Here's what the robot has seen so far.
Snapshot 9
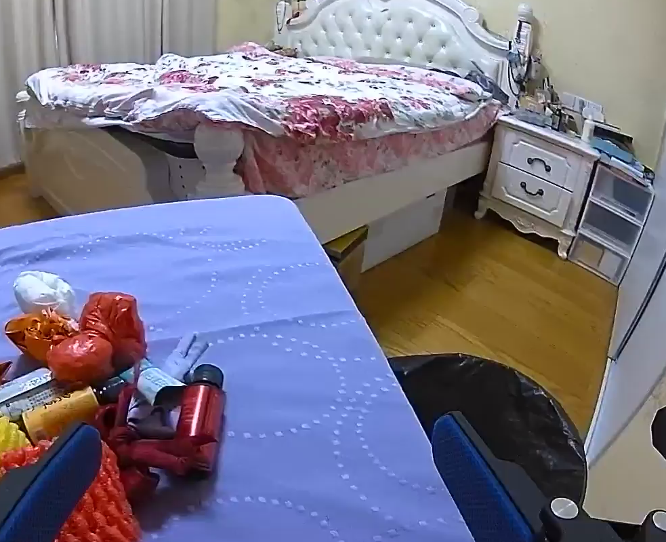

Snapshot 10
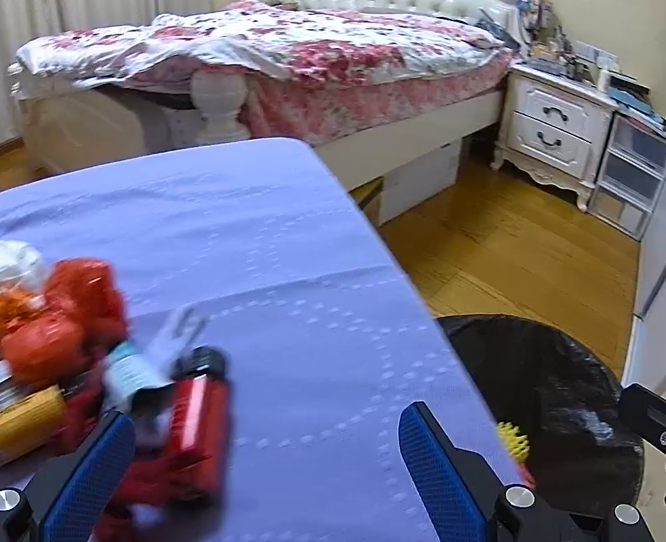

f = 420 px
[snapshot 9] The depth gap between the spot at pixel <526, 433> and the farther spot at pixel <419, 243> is 1.3 m.
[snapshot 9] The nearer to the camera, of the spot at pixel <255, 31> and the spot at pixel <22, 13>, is the spot at pixel <22, 13>.
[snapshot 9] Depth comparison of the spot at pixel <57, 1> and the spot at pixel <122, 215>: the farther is the spot at pixel <57, 1>.
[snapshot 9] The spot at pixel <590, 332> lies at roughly 1.4 m from the camera.
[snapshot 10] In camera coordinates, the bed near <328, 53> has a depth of 0.8 m.
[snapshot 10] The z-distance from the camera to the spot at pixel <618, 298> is 1.3 m.
